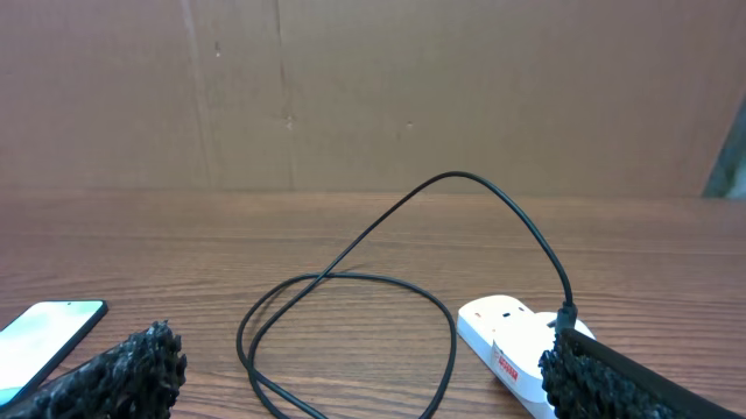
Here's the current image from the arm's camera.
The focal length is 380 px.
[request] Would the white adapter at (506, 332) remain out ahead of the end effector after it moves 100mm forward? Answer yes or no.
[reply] Yes
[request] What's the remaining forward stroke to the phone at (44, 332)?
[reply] About 19.0cm, forward only.
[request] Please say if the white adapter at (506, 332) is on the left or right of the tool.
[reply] Right.
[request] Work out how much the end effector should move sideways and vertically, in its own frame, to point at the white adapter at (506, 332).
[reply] The gripper should go 10.0cm right and 12.7cm down.
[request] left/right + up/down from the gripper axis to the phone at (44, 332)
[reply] Go 29.8cm left and 17.4cm down.
